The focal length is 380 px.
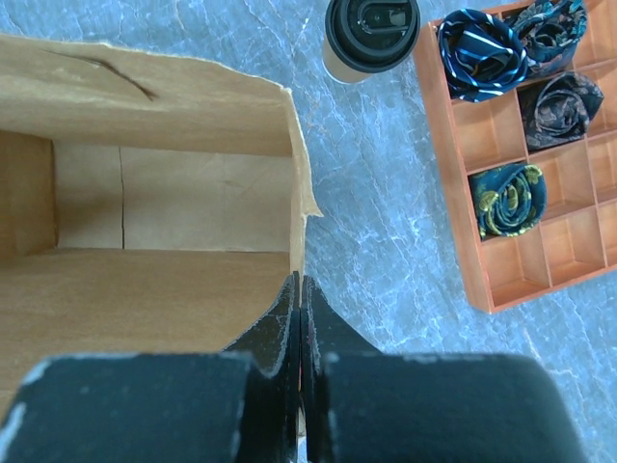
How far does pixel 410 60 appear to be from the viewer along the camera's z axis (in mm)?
457

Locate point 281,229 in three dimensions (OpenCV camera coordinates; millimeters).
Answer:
(-28, -4, 415)

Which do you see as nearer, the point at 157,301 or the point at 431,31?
the point at 157,301

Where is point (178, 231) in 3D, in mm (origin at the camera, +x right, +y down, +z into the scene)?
(-139, -2, 410)

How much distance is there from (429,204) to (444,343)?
189 mm

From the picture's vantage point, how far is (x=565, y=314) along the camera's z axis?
53.4cm

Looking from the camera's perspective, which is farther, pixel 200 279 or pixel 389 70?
pixel 389 70

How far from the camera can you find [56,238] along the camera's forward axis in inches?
15.59

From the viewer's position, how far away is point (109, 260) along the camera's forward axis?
36.4 cm

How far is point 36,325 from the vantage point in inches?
9.22

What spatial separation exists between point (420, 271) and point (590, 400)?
34.8 cm

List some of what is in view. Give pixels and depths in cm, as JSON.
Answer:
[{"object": "brown paper bag", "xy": [145, 289], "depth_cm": 29.8}, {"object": "orange compartment tray", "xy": [464, 193], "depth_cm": 43.6}, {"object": "takeout coffee", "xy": [372, 35], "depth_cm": 34.1}]

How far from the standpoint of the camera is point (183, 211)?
0.408 m

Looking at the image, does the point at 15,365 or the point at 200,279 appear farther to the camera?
the point at 200,279

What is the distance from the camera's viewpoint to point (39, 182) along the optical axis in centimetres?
36.6

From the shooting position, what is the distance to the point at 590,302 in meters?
0.539

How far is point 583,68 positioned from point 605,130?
84 mm

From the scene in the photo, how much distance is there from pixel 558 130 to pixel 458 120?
11.2 cm
